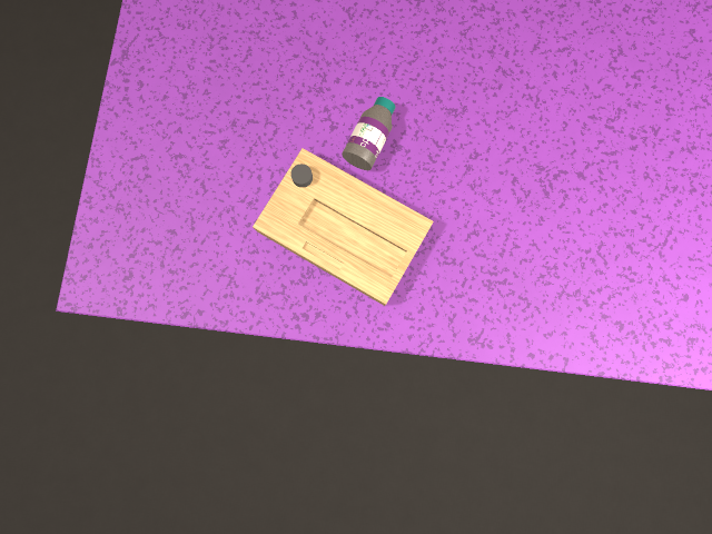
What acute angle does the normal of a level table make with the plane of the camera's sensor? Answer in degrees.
81
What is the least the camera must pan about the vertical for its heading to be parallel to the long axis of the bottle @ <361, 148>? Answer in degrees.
27
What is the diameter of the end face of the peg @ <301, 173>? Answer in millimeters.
29
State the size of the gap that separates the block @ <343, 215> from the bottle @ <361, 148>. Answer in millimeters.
23
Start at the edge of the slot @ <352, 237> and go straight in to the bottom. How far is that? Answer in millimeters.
11
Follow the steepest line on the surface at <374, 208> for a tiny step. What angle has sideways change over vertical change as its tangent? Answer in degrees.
90
